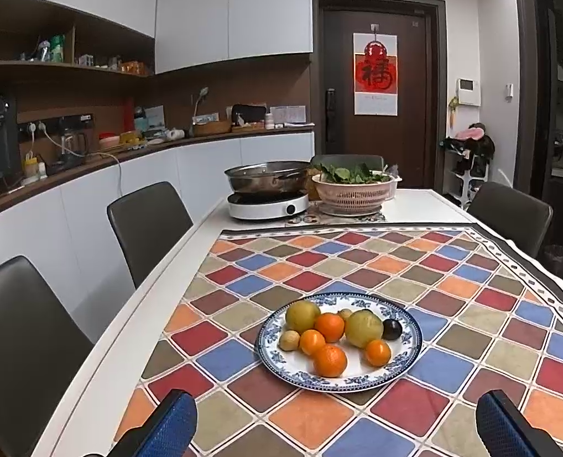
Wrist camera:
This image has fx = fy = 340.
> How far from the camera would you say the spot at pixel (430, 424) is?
Roughly 0.28 m
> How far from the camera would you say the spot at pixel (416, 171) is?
Roughly 2.53 m
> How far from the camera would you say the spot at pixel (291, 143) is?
Roughly 2.10 m
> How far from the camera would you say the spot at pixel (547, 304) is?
Roughly 0.45 m
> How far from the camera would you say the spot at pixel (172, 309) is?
Roughly 0.56 m
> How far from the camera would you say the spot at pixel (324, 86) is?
Roughly 2.40 m
